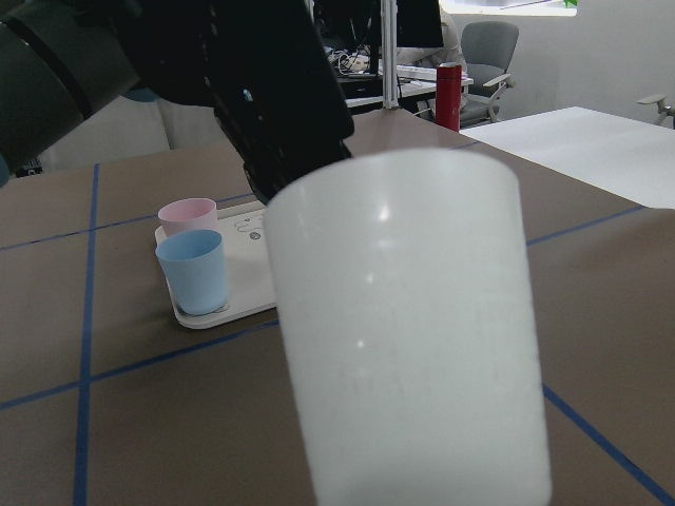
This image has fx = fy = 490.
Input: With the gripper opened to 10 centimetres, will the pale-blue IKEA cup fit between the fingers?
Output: yep
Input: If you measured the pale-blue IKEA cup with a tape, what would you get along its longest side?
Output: 10.7 centimetres
